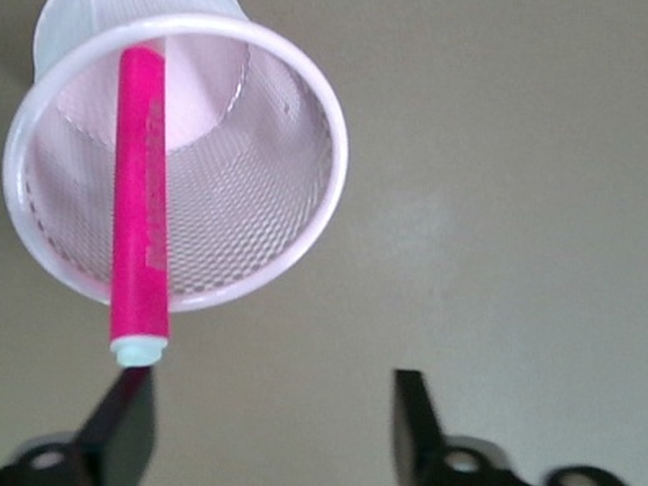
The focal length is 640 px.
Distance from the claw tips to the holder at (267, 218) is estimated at 2.6 inches.
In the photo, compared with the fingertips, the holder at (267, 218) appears higher.
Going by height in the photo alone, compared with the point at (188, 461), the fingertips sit higher.
